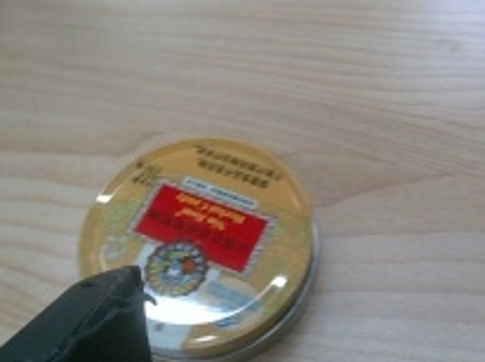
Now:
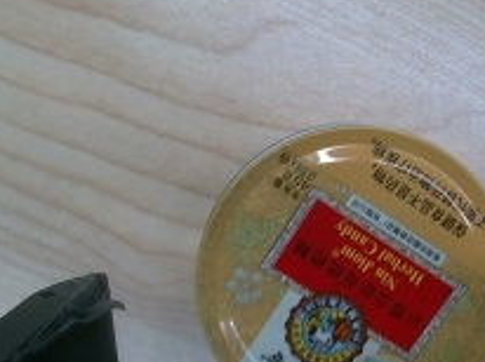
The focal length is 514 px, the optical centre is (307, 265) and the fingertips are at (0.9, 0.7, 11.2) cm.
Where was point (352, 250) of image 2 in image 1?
[189, 210]
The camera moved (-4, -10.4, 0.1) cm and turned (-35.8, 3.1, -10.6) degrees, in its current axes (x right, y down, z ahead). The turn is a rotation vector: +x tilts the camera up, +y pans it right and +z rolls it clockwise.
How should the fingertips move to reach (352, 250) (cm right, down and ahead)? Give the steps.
Match in image 1: (189, 210)
Lens distortion: small
With the camera's turn undone = (189, 210) rotated by (35.8, -3.1, 10.6) degrees = (165, -237)
Parallax in y = -237 − 250 = -487 px
Pixels from centre = -237 − 265 = -502 px
Depth = (focal length × move down − pixels from centre × move ahead) ÷ parallax = (514 × (-10.4) − (-502) × 0.1) ÷ (-487) = (-5345.6 − (-50.2)) ÷ (-487) = -5295.4 ÷ (-487) = 10.9 cm
Right of the camera = (x − centre x) × depth ÷ focal length = (352 − 307) × 10.9 ÷ 514 = 1.0 cm
Down from the camera = (y − centre y) × depth ÷ focal length = (250 − 265) × 10.9 ÷ 514 = -0.3 cm
From the fingertips = (right, down, depth) − fingertips = (1.0, -0.3, 10.9) − (0.9, 0.7, 11.2) = (0.1, -1.0, -0.3) cm
Is that point where the fingertips would close? maybe
